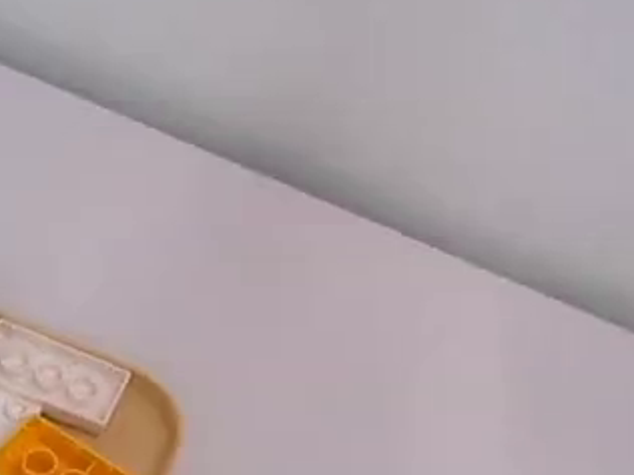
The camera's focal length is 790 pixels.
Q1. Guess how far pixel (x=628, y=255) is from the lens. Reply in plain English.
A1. Seen from the camera, pixel (x=628, y=255) lies at a depth of 53.3cm.

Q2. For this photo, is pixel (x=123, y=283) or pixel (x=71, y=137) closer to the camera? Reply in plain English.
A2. Looking at pixel (x=123, y=283) and pixel (x=71, y=137), what sits nearer the lens is pixel (x=123, y=283).

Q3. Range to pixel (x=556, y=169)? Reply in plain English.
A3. The camera is separated from pixel (x=556, y=169) by 50.6cm.

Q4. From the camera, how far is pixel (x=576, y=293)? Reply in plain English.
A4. The distance from the camera to pixel (x=576, y=293) is 55.9cm.

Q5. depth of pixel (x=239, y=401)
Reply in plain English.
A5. From the viewpoint of this photo, pixel (x=239, y=401) is 38.6cm away.

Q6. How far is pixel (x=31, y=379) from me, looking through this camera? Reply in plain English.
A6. The photo places pixel (x=31, y=379) at a depth of 33.9cm.

